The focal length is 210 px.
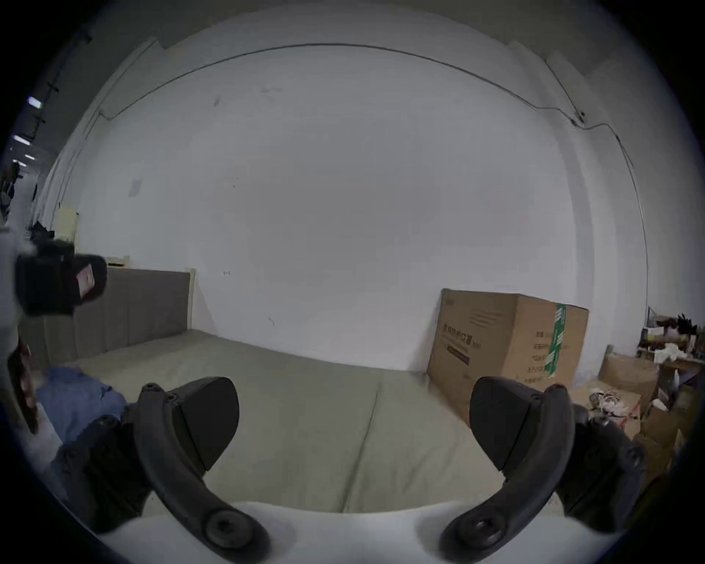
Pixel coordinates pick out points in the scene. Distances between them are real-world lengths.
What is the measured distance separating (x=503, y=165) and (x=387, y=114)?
0.88 m

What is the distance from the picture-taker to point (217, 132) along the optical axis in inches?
41.81

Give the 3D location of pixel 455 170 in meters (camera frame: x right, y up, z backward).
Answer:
(0.640, 0.697, -1.078)

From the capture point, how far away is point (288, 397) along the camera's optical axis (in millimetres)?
641

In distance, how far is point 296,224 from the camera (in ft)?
3.56

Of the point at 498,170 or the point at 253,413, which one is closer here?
the point at 253,413

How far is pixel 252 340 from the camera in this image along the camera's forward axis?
1.08 meters

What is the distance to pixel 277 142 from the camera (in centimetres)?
107.8

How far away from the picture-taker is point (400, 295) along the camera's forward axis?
109.4 centimetres

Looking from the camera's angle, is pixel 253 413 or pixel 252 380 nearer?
pixel 253 413

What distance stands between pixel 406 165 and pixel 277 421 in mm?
1357

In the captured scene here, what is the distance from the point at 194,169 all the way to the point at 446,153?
1723 mm

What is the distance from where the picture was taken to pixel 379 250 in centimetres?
109.2

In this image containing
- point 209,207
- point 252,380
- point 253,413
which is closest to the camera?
point 253,413

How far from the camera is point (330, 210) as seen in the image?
1088mm

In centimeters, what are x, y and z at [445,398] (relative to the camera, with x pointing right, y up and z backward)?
(40.8, -50.5, -76.1)

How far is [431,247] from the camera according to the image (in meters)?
1.09

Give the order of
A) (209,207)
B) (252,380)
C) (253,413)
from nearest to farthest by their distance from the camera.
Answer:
(253,413) < (252,380) < (209,207)

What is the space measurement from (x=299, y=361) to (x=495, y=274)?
1.24 metres

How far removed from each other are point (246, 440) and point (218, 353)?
608 mm

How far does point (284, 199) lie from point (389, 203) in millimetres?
592

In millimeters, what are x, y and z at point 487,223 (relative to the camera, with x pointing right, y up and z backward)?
(833, 363, -1078)
